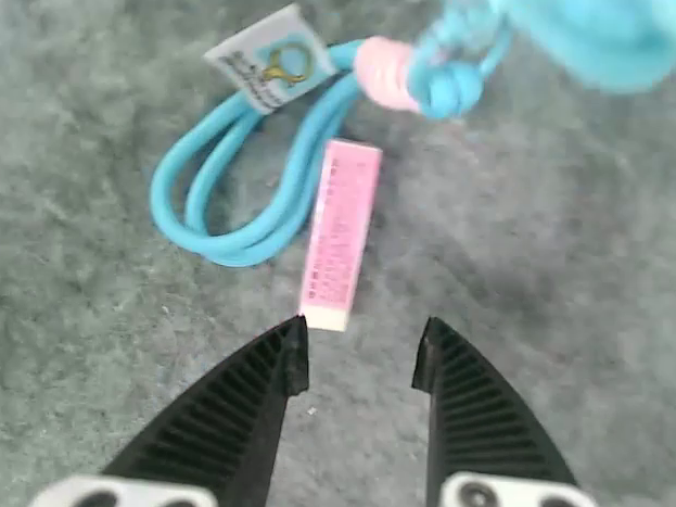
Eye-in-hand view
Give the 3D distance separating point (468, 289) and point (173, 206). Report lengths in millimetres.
Looks like 107 mm.
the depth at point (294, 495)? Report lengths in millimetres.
187 mm, roughly.
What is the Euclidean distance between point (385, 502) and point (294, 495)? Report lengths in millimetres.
35 mm
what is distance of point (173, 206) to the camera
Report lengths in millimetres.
Maybe 166 mm.
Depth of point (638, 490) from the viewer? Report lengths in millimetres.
Estimated at 193 mm.
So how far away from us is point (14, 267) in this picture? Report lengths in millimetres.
It's 167 mm away.
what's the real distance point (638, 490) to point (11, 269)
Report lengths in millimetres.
246 mm
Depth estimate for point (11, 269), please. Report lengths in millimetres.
Somewhere near 167 mm.
